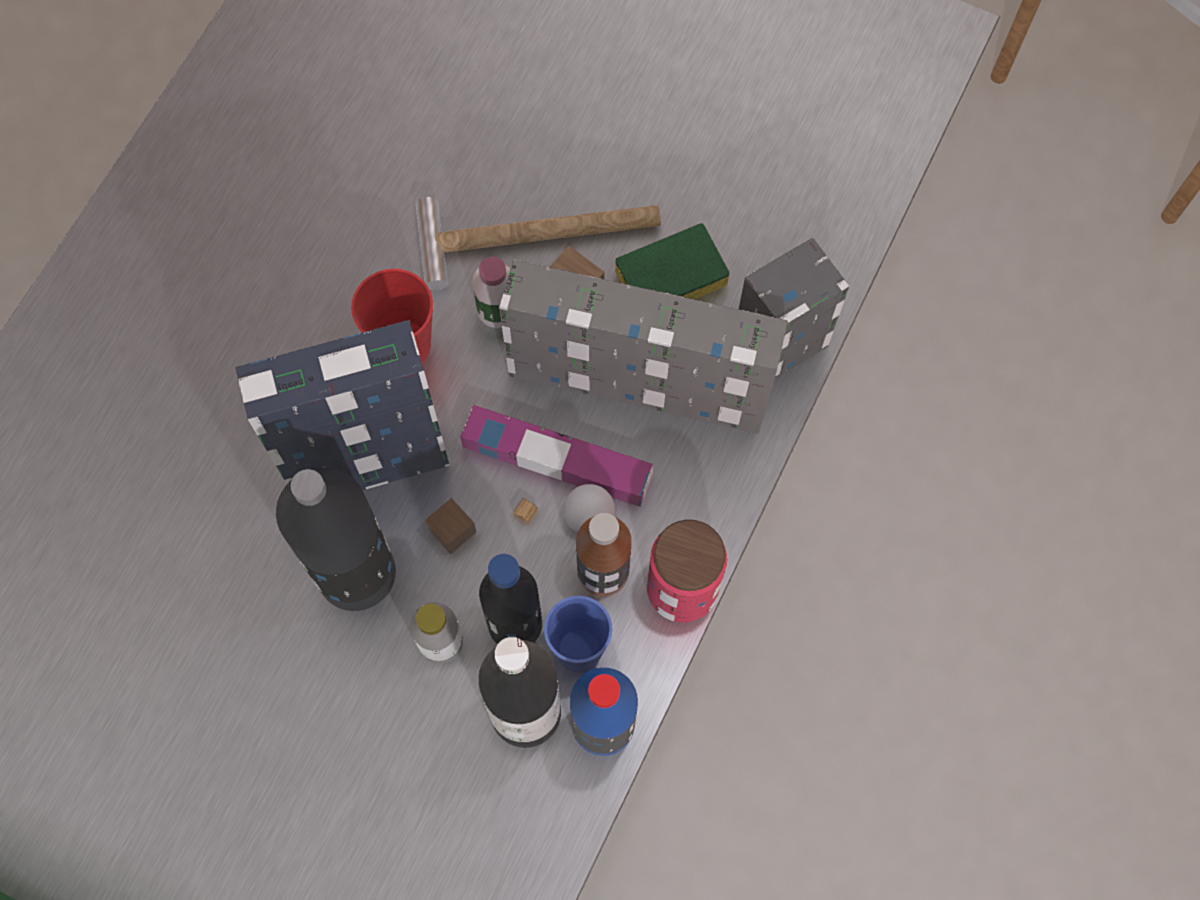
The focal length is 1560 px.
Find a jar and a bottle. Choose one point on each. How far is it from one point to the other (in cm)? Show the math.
Jar: pixel (686, 570), depth ≈ 157.7 cm
Bottle: pixel (603, 554), depth ≈ 158.9 cm
Difference in the image plane ≈ 8.5 cm
Depth difference = 158.9 - 157.7 = 1.2 cm
Distance = √(difference in the image plane² + depth difference²) = √(8.5² + 1.2²) = 8.6 cm
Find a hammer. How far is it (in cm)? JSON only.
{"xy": [514, 233], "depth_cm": 183.8}
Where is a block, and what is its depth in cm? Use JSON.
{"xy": [525, 511], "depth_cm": 172.8}
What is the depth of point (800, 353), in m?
1.773
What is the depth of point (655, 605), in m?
1.689
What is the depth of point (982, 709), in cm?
234.6
